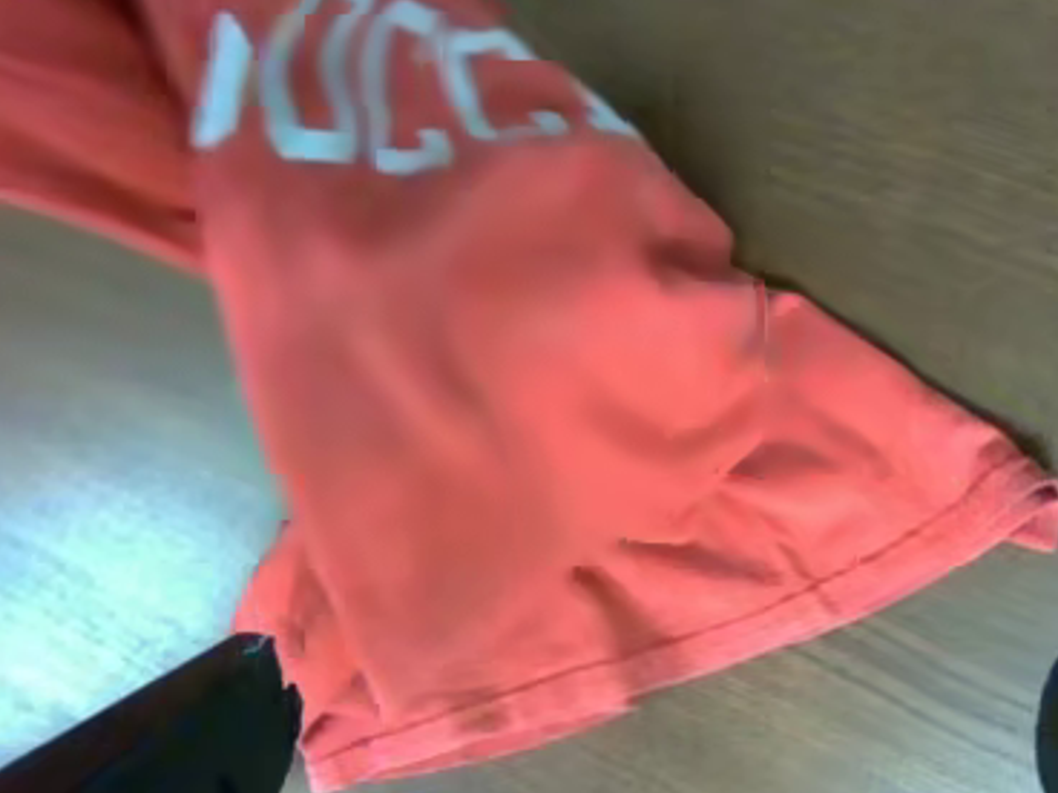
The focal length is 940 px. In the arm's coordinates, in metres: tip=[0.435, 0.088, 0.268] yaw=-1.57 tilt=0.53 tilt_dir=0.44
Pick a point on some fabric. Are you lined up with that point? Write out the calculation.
Fabric: at (651, 521)
Spot straight below the gripper: (839, 471)
Error right in the picture ≈ -0.069 m
Error up in the picture ≈ -0.020 m
Picture right, in the arm's axes = (cos(yaw), sin(yaw)) = (cos(-1.57), sin(-1.57)) = (0.001, -1.000)
Picture up, in the arm's axes = (-sin(yaw), cos(yaw)) = (1.000, 0.001)
Move = error right × picture right + error up × picture up = -0.069 × (0.001, -1.000) + (-0.020) × (1.000, 0.001) = (-0.020, 0.069) m
Target = tip + move = (0.435, 0.088) + (-0.020, 0.069) = (0.415, 0.157) m
Distance to move = √((-0.020)² + 0.069²) = 0.072 m
Lined up (within 0.02 m)? 0.072 ≥ 0.02, so no
